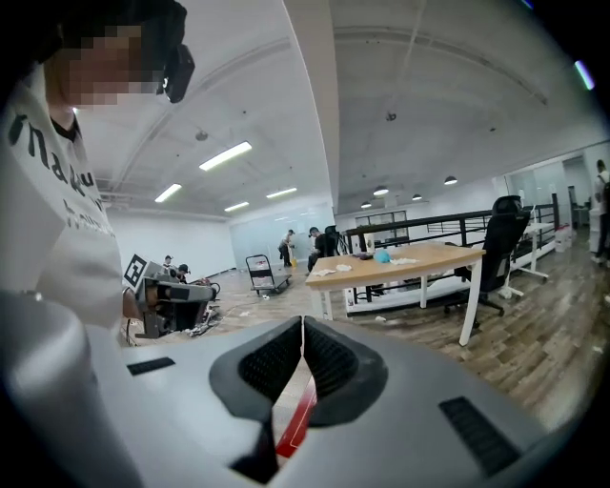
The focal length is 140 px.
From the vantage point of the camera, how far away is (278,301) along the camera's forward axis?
2.413 metres

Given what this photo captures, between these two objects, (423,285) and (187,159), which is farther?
(187,159)

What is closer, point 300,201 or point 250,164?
point 250,164

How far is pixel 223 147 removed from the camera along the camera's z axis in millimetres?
2944

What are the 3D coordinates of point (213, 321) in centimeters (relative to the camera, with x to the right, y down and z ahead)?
(-140.3, 115.0, 186.9)

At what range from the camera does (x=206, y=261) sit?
5.439m

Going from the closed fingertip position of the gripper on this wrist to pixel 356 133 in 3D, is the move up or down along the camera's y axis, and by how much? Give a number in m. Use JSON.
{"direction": "up", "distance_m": 2.981}

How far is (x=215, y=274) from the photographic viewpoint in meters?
5.712

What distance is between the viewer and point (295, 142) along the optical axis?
3.457 m

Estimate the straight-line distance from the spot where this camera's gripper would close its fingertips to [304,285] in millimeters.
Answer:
3059

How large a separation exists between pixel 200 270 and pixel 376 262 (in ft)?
20.876

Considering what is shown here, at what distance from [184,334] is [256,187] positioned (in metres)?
5.681

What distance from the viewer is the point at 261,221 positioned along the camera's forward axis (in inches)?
239.98

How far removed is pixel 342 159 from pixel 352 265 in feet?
15.044

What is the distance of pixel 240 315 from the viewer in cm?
205.7

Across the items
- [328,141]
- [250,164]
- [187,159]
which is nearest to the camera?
[328,141]

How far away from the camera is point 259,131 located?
2.752 meters

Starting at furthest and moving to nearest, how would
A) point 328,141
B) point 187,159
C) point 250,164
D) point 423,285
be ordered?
point 250,164
point 187,159
point 328,141
point 423,285

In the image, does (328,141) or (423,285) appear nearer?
(423,285)

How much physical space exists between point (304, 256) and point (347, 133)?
444.5 centimetres

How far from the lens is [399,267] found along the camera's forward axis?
73.9 centimetres

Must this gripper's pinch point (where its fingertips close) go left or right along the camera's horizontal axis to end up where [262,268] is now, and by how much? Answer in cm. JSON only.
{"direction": "left", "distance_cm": 80.7}

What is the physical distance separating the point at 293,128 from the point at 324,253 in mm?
3067

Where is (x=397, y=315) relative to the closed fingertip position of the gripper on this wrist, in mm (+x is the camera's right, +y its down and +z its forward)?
(1056, 712, 1243)

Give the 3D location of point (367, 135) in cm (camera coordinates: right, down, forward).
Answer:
(168.9, -296.4, 307.9)

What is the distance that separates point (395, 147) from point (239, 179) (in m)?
5.414

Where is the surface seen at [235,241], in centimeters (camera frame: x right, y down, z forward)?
(-315.7, -26.7, 633.5)
